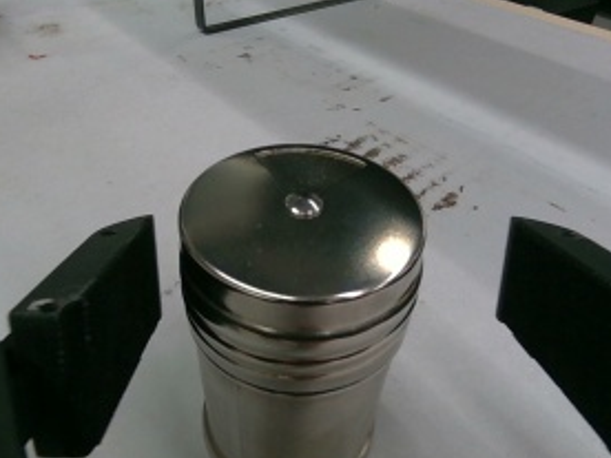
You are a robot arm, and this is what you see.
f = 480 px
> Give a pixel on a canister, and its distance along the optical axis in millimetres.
(299, 313), 60 mm
